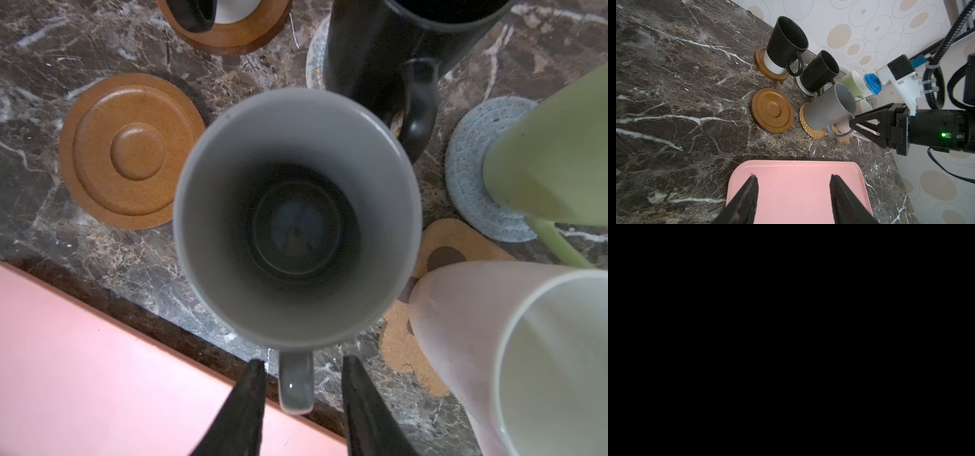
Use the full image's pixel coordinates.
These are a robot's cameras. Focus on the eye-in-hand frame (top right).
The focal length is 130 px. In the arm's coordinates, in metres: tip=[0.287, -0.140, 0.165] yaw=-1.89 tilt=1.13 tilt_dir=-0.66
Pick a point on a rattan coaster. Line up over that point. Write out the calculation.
Rattan coaster: pixel (806, 126)
Where the gripper would land: (736, 190)
Offset right in the image ≈ 0.153 m
Offset up in the image ≈ 0.144 m
Image right, in the arm's axes = (cos(yaw), sin(yaw)) = (cos(-1.89), sin(-1.89)) = (-0.314, -0.949)
Image up, in the arm's axes = (-sin(yaw), cos(yaw)) = (0.949, -0.314)
Move = offset right × image right + offset up × image up = 0.153 × (-0.314, -0.949) + 0.144 × (0.949, -0.314) = (0.089, -0.190) m
Target = tip + move = (0.287, -0.140) + (0.089, -0.190) = (0.376, -0.330) m
Length of the move = √(0.089² + (-0.190)²) = 0.210 m
Lined up to begin with (within 0.02 m)? 0.210 ≥ 0.02, so no
